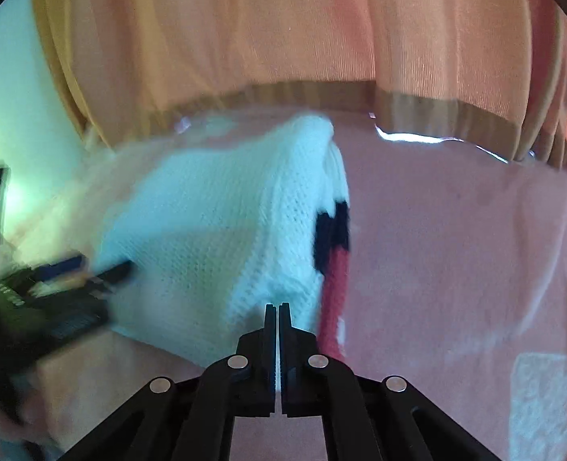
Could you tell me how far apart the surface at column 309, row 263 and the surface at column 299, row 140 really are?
76 millimetres
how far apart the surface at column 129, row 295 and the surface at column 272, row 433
147 millimetres
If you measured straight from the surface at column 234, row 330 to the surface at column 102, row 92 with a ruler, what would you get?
567 millimetres
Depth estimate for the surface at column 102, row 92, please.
368 millimetres
